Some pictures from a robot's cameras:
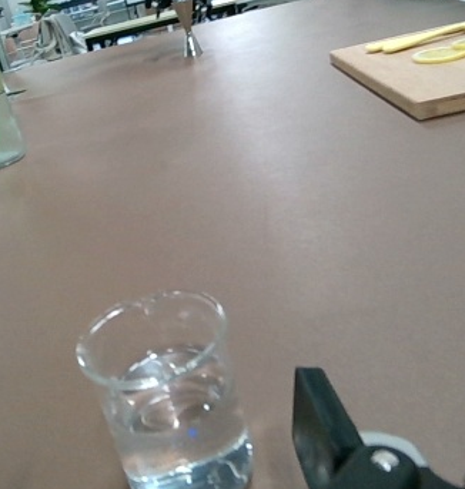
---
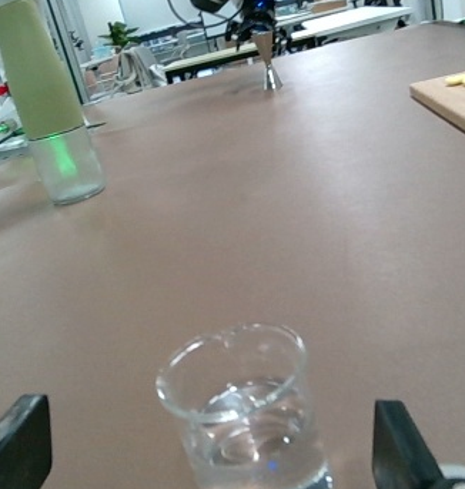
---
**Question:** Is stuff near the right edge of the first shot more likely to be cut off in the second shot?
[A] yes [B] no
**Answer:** [A] yes

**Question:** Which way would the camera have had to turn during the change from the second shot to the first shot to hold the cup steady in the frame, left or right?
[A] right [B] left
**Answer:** [B] left

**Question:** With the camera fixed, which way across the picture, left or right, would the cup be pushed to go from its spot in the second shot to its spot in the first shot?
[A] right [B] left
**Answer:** [B] left

